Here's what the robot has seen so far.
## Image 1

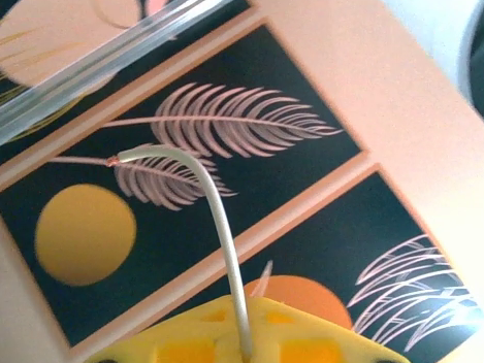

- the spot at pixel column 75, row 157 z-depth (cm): 74
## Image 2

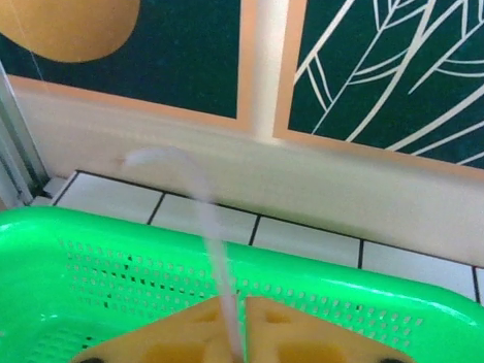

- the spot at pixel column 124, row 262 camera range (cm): 28
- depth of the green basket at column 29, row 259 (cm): 28
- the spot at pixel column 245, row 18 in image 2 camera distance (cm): 26
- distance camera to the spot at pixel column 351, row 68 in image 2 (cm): 27
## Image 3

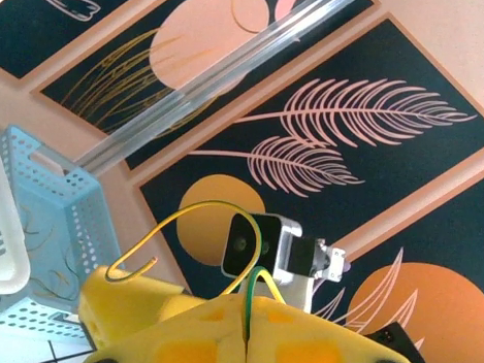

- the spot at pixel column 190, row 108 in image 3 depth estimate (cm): 86
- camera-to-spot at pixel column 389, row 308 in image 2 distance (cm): 25
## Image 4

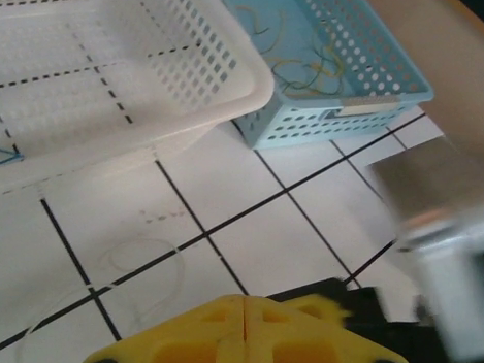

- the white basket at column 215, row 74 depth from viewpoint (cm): 34
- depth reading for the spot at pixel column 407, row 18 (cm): 61
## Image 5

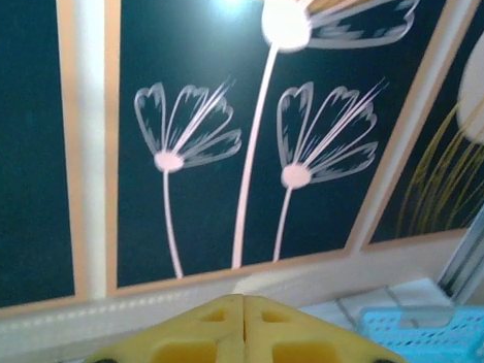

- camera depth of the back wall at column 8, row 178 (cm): 33
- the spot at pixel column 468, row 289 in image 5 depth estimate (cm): 71
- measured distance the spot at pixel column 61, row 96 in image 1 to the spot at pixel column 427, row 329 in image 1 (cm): 76
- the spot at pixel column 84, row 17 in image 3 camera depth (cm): 59
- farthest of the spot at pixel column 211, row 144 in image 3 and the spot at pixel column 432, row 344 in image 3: spot at pixel column 211, row 144 in image 3
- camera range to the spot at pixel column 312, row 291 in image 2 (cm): 26
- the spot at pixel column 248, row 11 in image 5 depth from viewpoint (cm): 32
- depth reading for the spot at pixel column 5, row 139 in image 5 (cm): 31
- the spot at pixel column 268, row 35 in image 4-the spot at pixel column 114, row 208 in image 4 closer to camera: spot at pixel column 114, row 208 in image 4
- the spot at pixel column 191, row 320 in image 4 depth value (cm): 8
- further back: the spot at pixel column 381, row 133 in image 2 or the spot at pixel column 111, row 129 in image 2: spot at pixel column 111, row 129 in image 2
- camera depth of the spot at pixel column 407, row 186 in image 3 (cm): 72
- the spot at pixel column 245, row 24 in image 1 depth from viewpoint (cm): 77
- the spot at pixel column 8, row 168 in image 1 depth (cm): 74
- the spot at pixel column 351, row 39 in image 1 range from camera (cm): 76
